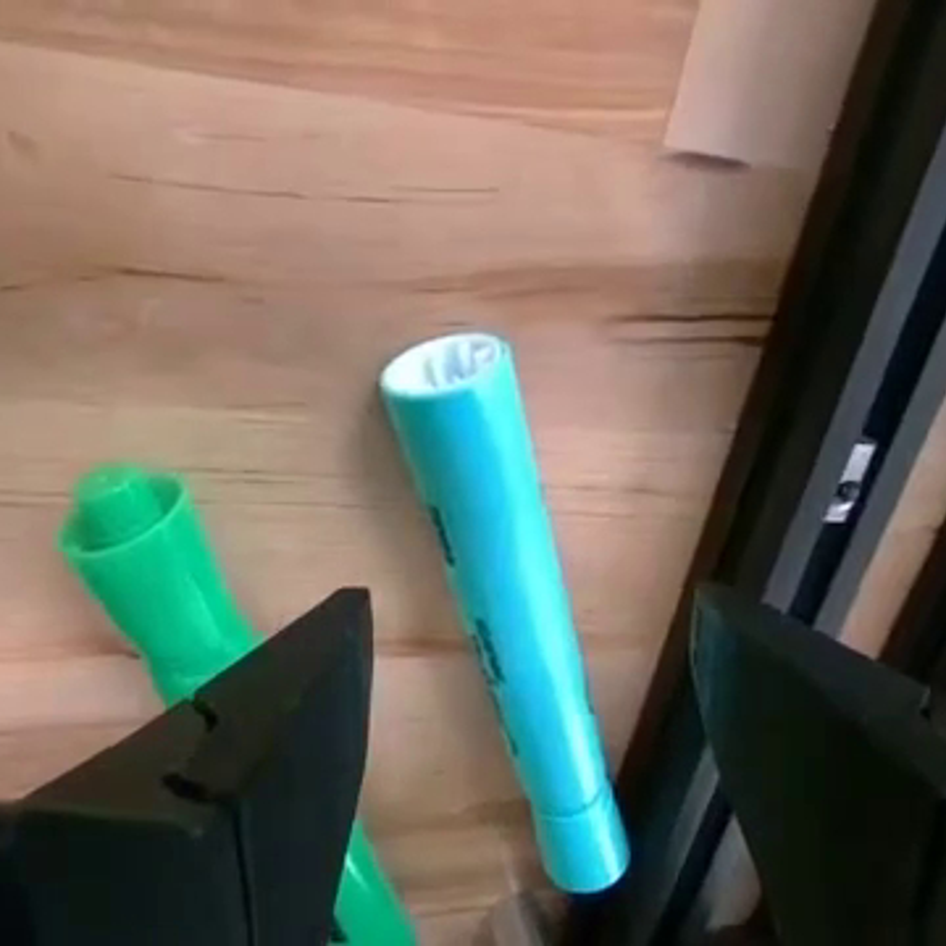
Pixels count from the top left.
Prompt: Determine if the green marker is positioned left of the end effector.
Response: yes

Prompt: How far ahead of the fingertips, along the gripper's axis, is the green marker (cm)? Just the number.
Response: 0.7

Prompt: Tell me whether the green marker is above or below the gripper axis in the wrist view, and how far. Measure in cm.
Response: up: 0.8

